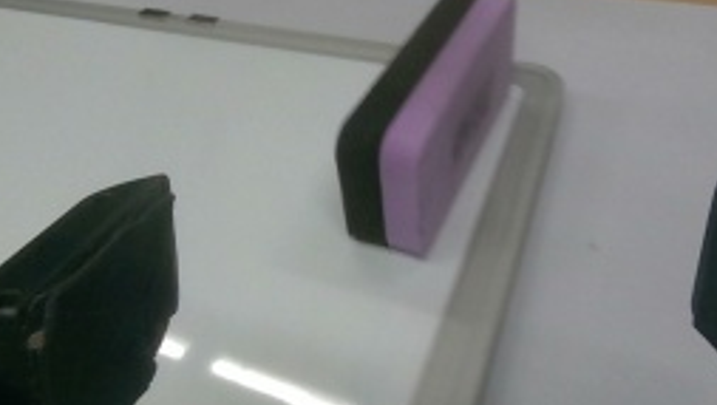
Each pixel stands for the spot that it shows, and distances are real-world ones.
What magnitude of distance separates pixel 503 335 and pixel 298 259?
0.074m

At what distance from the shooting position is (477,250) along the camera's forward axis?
8.46 inches

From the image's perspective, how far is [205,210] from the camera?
0.794 ft

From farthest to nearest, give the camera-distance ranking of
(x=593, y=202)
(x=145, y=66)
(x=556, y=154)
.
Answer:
1. (x=145, y=66)
2. (x=556, y=154)
3. (x=593, y=202)

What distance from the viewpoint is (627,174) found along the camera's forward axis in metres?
0.247

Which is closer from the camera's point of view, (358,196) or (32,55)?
(358,196)

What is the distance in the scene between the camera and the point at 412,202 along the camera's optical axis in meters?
0.199

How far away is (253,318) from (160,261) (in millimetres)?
125

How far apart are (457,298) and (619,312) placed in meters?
0.054

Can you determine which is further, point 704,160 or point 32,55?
point 32,55

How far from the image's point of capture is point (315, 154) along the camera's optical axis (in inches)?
10.21

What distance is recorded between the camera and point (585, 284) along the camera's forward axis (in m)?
0.211

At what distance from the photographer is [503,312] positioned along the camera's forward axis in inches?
7.74

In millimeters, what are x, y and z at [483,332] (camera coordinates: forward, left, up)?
(192, -39, -40)

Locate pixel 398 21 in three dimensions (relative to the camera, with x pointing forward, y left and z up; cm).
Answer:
(35.0, -2.3, 10.5)

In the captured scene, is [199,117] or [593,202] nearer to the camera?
[593,202]

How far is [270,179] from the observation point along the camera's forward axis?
251 millimetres

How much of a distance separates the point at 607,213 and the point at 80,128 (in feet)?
0.765

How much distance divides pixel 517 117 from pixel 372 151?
100mm

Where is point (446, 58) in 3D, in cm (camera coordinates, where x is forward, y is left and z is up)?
(21.8, -3.2, 5.2)

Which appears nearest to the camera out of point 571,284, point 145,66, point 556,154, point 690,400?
point 690,400

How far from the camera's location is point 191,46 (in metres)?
0.330

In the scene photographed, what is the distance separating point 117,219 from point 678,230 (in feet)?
0.684
